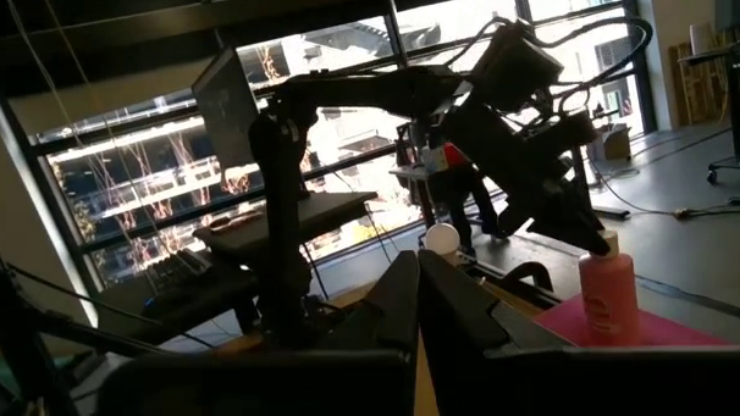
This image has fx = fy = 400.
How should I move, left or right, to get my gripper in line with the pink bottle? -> right
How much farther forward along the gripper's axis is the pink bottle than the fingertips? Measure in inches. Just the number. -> 9.3
